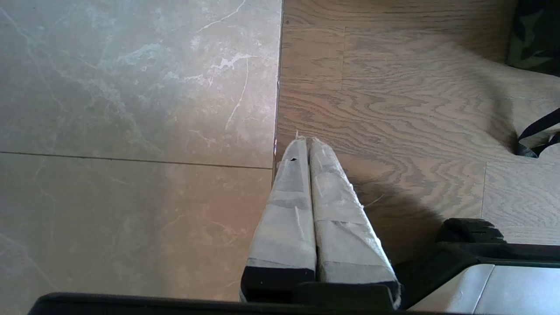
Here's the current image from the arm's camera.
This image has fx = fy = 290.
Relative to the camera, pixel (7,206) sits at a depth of 24.9 inches.
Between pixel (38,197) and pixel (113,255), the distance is 8.5 inches.
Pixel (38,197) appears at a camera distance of 24.6 inches.
